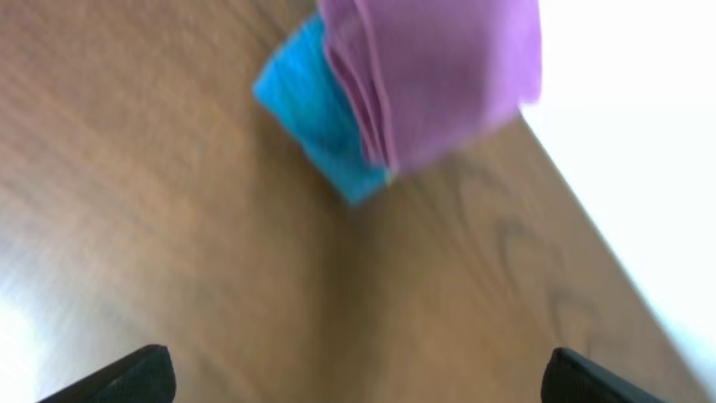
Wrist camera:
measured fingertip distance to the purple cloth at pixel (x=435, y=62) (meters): 0.19
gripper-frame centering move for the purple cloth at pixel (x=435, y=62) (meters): right: 0.05 / up: 0.05
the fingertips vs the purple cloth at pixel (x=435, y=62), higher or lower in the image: lower
